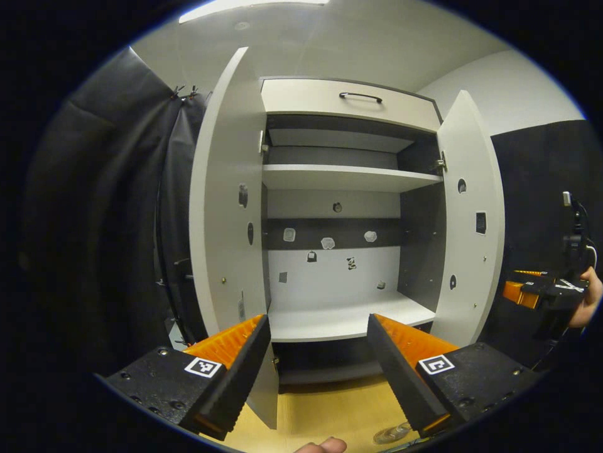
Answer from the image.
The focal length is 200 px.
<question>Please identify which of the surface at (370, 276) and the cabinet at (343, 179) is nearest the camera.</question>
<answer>The cabinet at (343, 179)</answer>
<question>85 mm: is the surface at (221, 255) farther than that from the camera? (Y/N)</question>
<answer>Y</answer>
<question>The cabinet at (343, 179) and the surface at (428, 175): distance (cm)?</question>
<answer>~24.2 cm</answer>
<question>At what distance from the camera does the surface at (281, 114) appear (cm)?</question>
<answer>~41.2 cm</answer>
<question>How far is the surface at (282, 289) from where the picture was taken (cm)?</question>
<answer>~67.4 cm</answer>
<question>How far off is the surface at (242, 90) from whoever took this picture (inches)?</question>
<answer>~7.9 in</answer>
